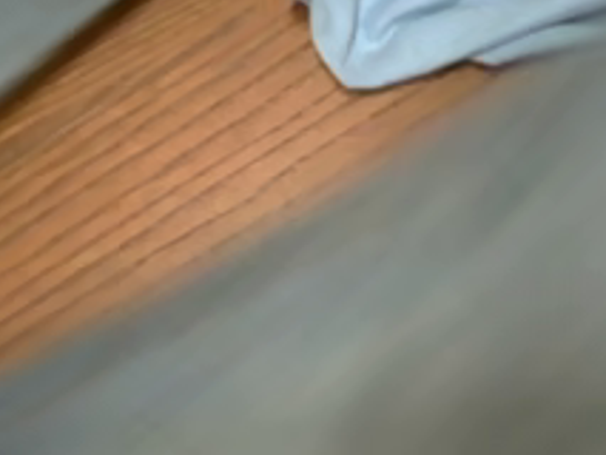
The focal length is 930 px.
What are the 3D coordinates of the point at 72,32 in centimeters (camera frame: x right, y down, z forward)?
(-10.0, -8.4, 39.8)

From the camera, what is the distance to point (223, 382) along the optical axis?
350 millimetres

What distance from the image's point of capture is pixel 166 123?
0.388 metres

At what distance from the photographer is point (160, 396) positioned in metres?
0.354

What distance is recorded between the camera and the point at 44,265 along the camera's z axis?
0.384 m

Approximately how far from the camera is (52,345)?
1.237ft

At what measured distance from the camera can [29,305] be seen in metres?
0.382

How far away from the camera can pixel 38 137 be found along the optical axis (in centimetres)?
39.2

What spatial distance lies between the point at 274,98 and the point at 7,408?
0.166 meters

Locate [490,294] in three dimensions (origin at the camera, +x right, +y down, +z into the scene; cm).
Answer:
(6.9, 2.5, 33.9)

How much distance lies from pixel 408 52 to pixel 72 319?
0.175m

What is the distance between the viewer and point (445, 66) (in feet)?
1.235

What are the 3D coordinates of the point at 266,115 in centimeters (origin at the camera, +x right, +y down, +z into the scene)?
(-1.6, -4.7, 38.5)

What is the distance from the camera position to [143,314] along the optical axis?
0.373 meters

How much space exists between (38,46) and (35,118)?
0.104ft

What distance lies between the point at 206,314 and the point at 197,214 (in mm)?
44
